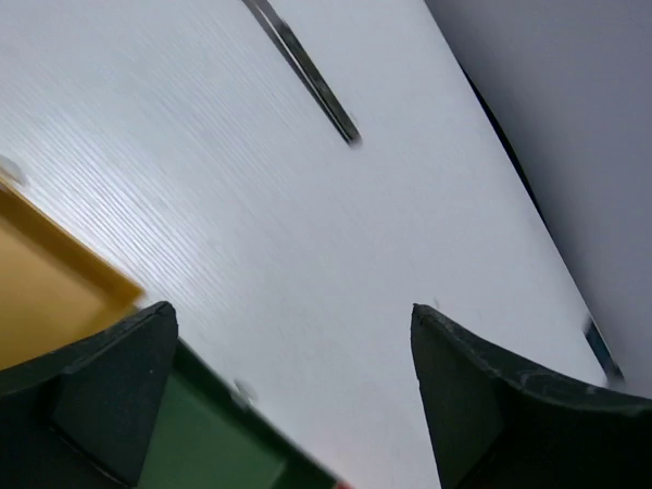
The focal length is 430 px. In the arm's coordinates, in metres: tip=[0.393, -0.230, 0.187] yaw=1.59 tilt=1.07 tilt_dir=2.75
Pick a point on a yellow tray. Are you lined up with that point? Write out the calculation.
Yellow tray: pixel (44, 292)
Going straight down, the gripper lands at: (149, 298)
Offset right in the picture ≈ -0.062 m
Offset up in the picture ≈ 0.004 m
Picture right, in the arm's axes = (cos(yaw), sin(yaw)) = (cos(1.59), sin(1.59)) = (-0.019, 1.000)
Picture up, in the arm's axes = (-sin(yaw), cos(yaw)) = (-1.000, -0.019)
Move = offset right × picture right + offset up × picture up = -0.062 × (-0.019, 1.000) + 0.004 × (-1.000, -0.019) = (-0.003, -0.062) m
Target = tip + move = (0.393, -0.230) + (-0.003, -0.062) = (0.390, -0.292) m
Distance to move = √((-0.003)² + (-0.062)²) = 0.062 m
Lined up (within 0.02 m)? 0.062 ≥ 0.02, so no
